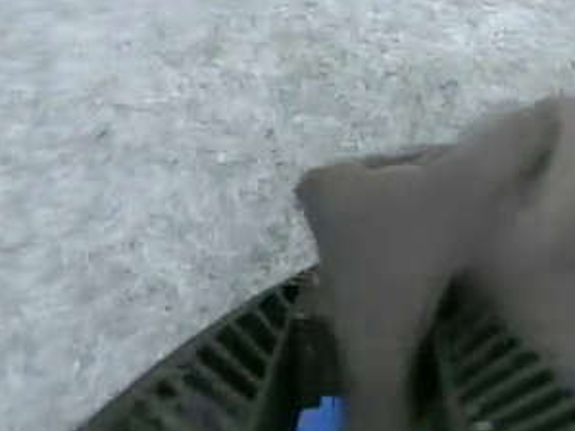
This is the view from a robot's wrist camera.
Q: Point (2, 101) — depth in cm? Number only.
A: 21.8
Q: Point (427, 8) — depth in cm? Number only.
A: 28.0
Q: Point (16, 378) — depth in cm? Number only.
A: 19.2
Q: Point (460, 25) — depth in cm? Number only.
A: 28.2
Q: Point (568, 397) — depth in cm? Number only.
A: 9.7
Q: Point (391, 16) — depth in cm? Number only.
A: 27.3
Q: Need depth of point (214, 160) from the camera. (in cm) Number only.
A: 23.0
